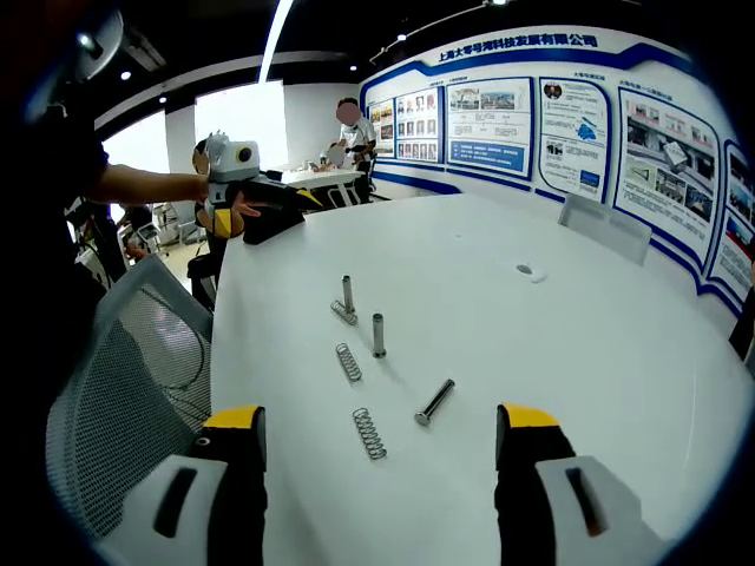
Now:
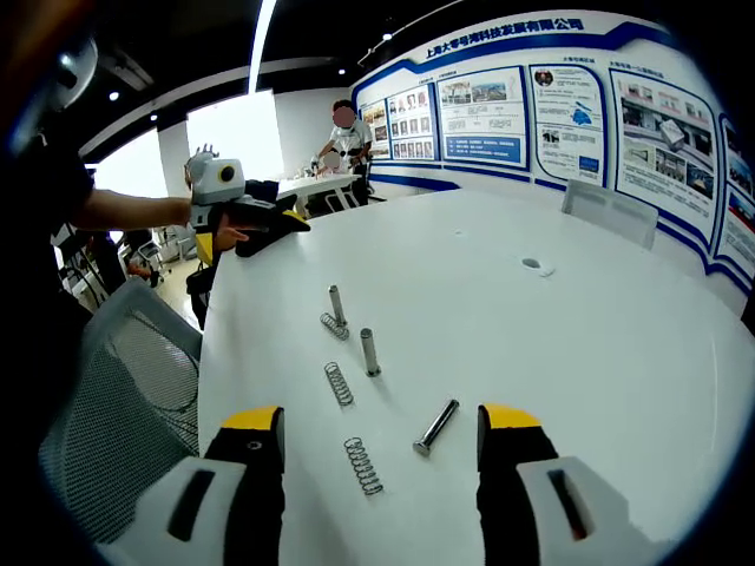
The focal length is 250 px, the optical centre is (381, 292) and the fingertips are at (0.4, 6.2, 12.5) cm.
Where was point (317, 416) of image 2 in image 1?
[327, 391]
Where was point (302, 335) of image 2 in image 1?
[313, 318]
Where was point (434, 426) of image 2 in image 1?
[433, 400]
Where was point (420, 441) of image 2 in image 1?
[421, 412]
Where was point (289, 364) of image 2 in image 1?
[301, 344]
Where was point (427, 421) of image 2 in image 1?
[428, 396]
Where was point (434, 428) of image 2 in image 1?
[433, 402]
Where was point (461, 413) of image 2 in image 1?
[457, 391]
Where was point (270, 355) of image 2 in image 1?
[282, 335]
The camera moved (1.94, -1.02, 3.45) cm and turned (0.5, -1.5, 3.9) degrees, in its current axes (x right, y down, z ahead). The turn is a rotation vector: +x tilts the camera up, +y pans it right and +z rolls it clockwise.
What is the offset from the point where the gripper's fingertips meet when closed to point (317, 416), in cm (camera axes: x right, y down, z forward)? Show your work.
Match in image 1: (327, 391)
Lens distortion: too large to triangulate
Depth ≈ 21.6 cm
Right of the camera ≈ -6.2 cm
Down from the camera ≈ 12.2 cm
From the fingertips = (right, down, depth) − fingertips = (-6.2, 12.2, 21.6) − (0.4, 6.2, 12.5) = (-6.6, 6.0, 9.1) cm
Between the fingers? no
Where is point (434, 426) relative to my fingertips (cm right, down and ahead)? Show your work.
Match in image 1: (433, 400)
Lens distortion: too large to triangulate
Depth ≈ 19.0 cm
Right of the camera ≈ 4.6 cm
Down from the camera ≈ 11.6 cm
From the fingertips = (right, down, depth) − fingertips = (4.6, 11.6, 19.0) − (0.4, 6.2, 12.5) = (4.2, 5.4, 6.5) cm
Between the fingers? no
